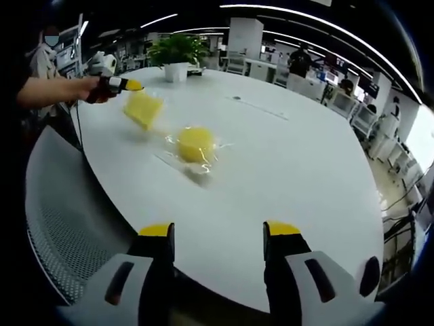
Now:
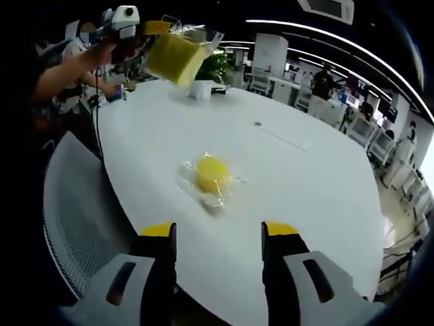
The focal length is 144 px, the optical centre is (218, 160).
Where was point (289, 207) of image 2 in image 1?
[279, 170]
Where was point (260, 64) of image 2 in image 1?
[235, 47]
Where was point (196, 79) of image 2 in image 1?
[170, 62]
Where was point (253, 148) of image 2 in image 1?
[235, 119]
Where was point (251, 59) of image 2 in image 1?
[226, 43]
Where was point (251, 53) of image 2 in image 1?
[226, 38]
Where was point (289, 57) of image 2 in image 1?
[265, 39]
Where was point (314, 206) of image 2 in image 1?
[305, 168]
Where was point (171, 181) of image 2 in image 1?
[153, 157]
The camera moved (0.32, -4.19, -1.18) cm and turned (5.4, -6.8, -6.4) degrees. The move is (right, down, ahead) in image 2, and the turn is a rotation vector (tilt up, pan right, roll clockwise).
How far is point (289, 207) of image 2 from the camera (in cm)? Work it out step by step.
Same point in image 1: (279, 170)
Lens distortion: too large to triangulate
Estimated depth: about 28.9 cm
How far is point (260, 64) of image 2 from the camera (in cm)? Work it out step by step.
Same point in image 1: (235, 47)
Lens distortion: too large to triangulate
Estimated depth: about 437.5 cm
